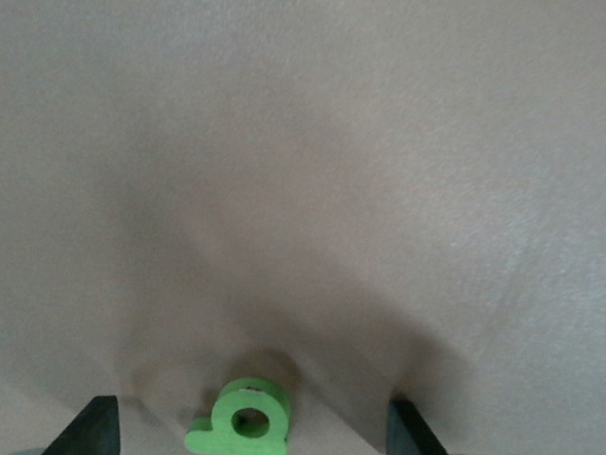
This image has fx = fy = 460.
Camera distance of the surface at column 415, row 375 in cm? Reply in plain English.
Depth: 13.6 cm.
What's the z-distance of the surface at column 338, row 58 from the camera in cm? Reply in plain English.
Looks like 12.2 cm.
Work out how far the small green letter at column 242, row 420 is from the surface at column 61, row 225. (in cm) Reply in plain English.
The distance is about 8.1 cm.
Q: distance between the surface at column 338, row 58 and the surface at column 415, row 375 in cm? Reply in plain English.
Best guess: 9.3 cm.
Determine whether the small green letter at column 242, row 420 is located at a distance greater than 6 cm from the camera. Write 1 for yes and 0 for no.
1
